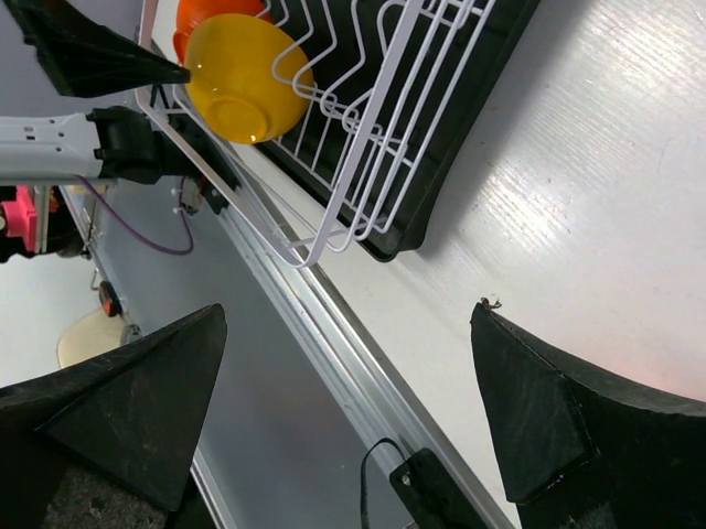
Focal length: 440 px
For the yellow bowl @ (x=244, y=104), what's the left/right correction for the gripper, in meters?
Left 0.09 meters.
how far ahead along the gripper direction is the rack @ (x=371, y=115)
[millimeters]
135 millimeters.
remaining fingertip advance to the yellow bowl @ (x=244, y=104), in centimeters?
23 centimeters.
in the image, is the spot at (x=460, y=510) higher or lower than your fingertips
Lower.
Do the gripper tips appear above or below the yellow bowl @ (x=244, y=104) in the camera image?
Below.
